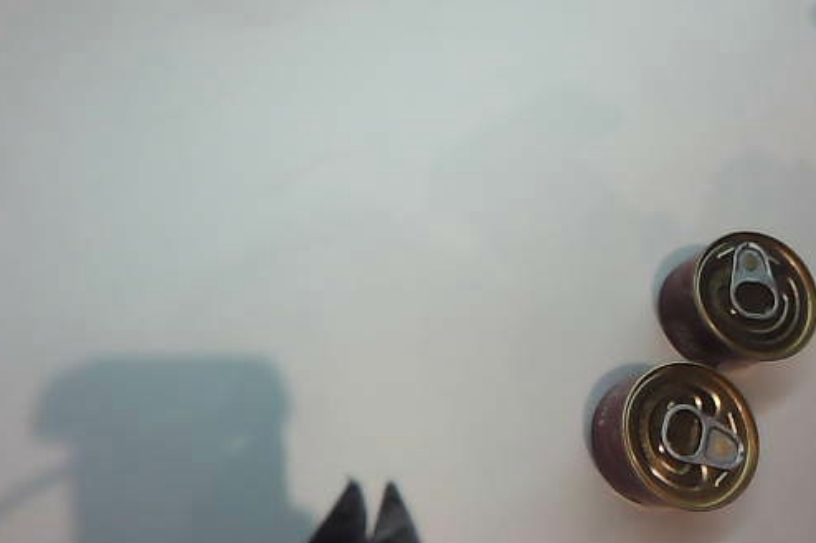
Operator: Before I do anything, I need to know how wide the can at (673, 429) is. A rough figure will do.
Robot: 6 centimetres
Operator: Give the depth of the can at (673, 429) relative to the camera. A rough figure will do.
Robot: 28 centimetres
